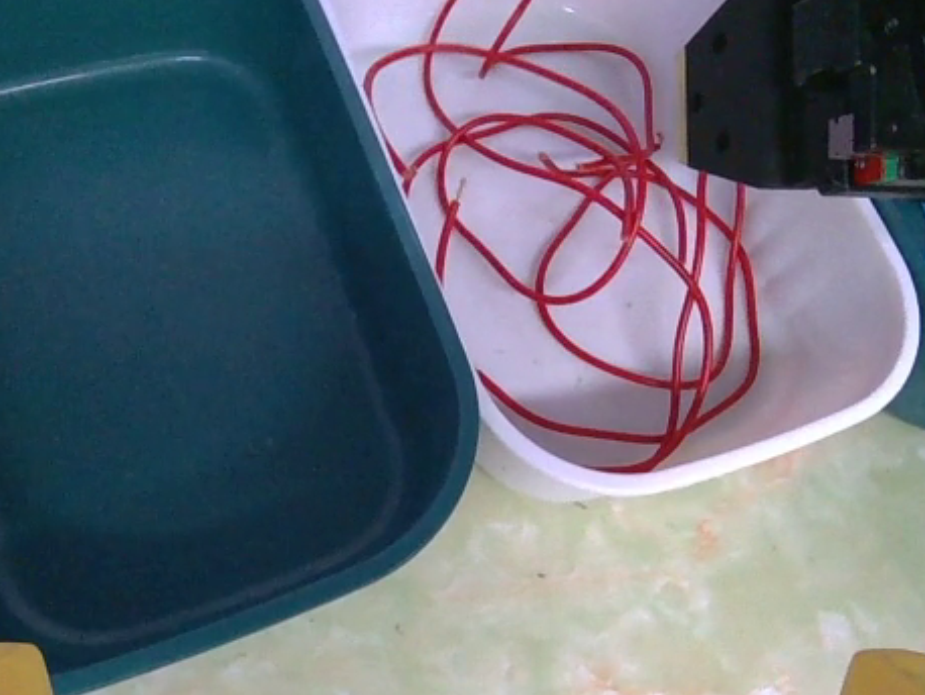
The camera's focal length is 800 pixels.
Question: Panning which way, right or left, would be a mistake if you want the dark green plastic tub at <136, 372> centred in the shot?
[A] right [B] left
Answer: [A]

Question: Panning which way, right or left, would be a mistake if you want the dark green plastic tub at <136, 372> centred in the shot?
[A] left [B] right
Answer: [B]

